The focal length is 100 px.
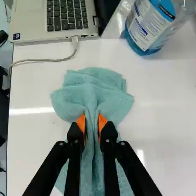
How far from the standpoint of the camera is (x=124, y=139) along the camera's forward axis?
0.686 feet

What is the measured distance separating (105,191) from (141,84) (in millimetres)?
222

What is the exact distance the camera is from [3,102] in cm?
40.7

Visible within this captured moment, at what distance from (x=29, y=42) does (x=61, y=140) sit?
0.252 m

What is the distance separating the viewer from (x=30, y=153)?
0.602 feet

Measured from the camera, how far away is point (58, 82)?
0.733 ft

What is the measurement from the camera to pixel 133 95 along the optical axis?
235 millimetres

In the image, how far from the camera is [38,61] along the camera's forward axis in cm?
23.1

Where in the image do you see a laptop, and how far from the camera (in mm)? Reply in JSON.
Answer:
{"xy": [50, 20], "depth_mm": 243}

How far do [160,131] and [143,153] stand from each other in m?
0.062

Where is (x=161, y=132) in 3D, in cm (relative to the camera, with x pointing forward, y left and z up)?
(22.1, -13.8, -7.6)

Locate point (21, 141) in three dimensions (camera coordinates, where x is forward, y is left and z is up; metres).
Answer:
(0.187, 0.160, -0.091)

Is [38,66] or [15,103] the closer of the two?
[15,103]

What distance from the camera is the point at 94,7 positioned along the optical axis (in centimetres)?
26.6

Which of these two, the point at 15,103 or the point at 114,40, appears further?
the point at 114,40

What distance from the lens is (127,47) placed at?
0.264 m

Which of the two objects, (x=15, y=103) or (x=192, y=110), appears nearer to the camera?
(x=15, y=103)

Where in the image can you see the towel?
[93,92]

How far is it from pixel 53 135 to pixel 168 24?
0.294 metres
